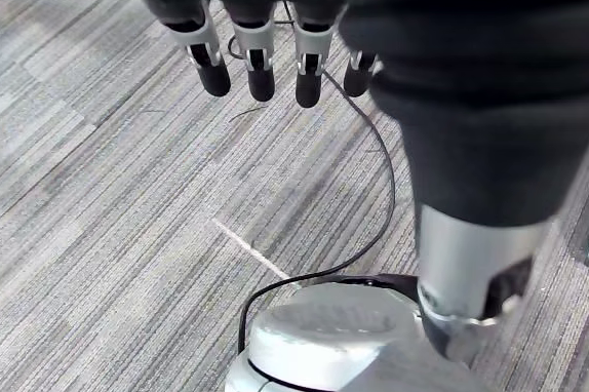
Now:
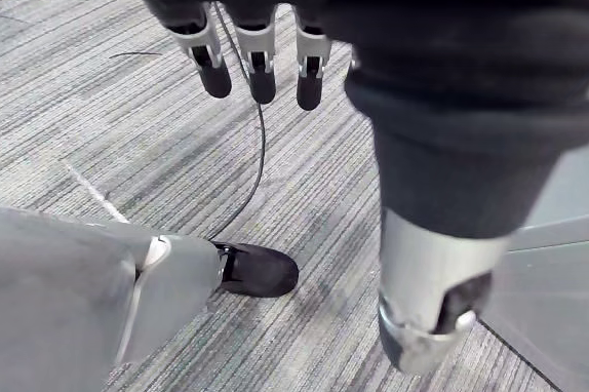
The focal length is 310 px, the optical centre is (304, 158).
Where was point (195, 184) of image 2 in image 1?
[322, 220]
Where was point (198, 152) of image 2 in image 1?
[318, 188]
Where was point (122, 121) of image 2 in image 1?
[250, 174]
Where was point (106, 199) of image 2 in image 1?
[252, 247]
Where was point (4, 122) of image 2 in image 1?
[165, 197]
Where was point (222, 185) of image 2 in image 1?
[347, 216]
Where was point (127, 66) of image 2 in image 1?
[243, 125]
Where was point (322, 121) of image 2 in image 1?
hidden
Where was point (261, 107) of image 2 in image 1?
[367, 130]
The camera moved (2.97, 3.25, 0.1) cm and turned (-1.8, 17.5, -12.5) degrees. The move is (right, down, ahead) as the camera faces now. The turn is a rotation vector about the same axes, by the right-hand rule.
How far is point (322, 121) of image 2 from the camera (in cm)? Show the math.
Match in image 1: hidden, so can't triangulate
Depth by eye ≈ 59.1 cm
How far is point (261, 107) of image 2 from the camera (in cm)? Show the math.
Match in image 1: (367, 130)
Lens distortion: small
With the camera's turn undone = (367, 130) rotated by (1.8, -17.5, 12.5) degrees = (278, 125)
Disparity in y = 125 − 107 = 18 px
Pixels from centre = 125 − 158 = -33 px
Depth = (focal length × move down − pixels from centre × move ahead) / disparity = (310 × 3.25 − (-33) × 0.1) / 18 = (1007.5 − (-3.3)) / 18 = 1010.8 / 18 = 56.2 cm
